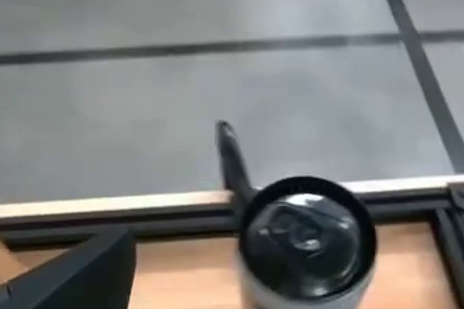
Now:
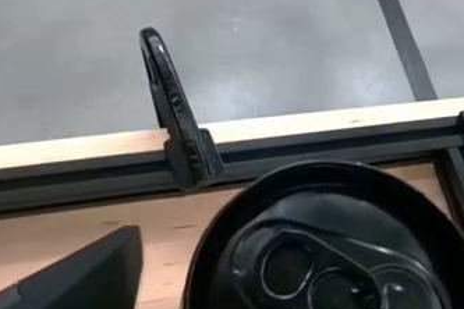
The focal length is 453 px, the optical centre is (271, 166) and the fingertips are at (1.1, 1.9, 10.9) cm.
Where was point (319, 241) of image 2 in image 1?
[300, 210]
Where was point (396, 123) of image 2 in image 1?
[401, 190]
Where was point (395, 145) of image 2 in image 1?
[397, 206]
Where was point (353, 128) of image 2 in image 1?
[369, 192]
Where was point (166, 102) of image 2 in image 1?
[231, 170]
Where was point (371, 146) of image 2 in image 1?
[379, 206]
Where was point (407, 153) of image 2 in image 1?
[405, 212]
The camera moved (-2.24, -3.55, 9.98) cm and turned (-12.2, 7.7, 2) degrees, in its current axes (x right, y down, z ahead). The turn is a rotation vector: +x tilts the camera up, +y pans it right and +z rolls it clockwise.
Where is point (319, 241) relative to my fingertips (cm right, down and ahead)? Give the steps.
Match in image 1: (300, 210)
Lens distortion: small
Corrected for the turn = (300, 210) rotated by (12.2, -7.7, -2) degrees = (239, 113)
Disparity in y = 113 − 241 = -128 px
Pixels from centre = 113 − 166 = -53 px
Depth = (focal length × move down − pixels from centre × move ahead) / disparity = (453 × (-3.55) − (-53) × 9.98) / (-128) = (-1608.15 − (-528.94)) / (-128) = -1079.21 / (-128) = 8.4 cm
Right of the camera = (x − centre x) × depth / focal length = (319 − 271) × 8.4 / 453 = 0.9 cm
Down from the camera = (y − centre y) × depth / focal length = (241 − 166) × 8.4 / 453 = 1.4 cm
Offset = (right, down, depth) − fingertips = (0.9, 1.4, 8.4) − (1.1, 1.9, 10.9) = (-0.2, -0.5, -2.5) cm
Is that point where the fingertips would close? maybe
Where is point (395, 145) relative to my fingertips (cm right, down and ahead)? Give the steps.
Match in image 1: (397, 206)
Lens distortion: small
Corrected for the turn = (397, 206) rotated by (12.2, -7.7, -2) degrees = (333, 106)
Disparity in x = 333 − 395 = -62 px
Pixels from centre = 333 − 271 = 62 px
Depth = (focal length × move right − pixels from centre × move ahead) / disparity = (453 × (-2.24) − 62 × 9.98) / (-62) = (-1014.72 − 618.76) / (-62) = -1633.48 / (-62) = 26.3 cm
Right of the camera = (x − centre x) × depth / focal length = (395 − 271) × 26.3 / 453 = 7.2 cm
Down from the camera = (y − centre y) × depth / focal length = (145 − 166) × 26.3 / 453 = -1.2 cm
Offset = (right, down, depth) − fingertips = (7.2, -1.2, 26.3) − (1.1, 1.9, 10.9) = (6.1, -3.1, 15.4) cm
Is that point where the fingertips would close? no
